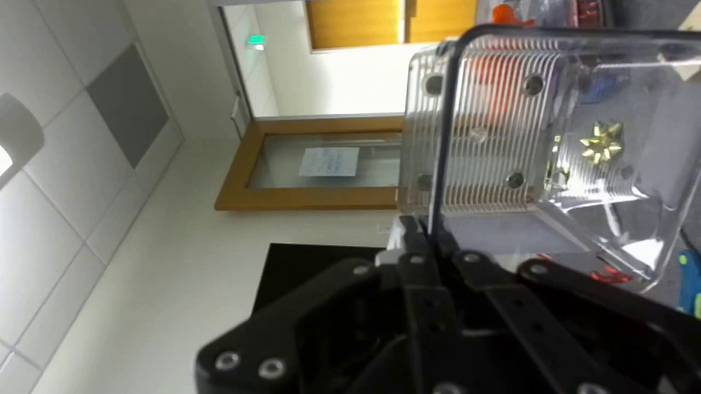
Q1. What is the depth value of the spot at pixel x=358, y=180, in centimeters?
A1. 258.6 centimeters.

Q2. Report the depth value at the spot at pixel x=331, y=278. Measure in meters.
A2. About 0.115 meters.

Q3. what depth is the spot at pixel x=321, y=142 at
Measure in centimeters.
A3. It's about 304.2 centimeters away.

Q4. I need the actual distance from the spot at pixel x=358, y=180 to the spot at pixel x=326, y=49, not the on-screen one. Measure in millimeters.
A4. It comes to 1676 millimeters.

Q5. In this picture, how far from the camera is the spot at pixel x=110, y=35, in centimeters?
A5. The depth is 233.6 centimeters.

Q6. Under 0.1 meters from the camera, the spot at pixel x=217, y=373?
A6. Yep

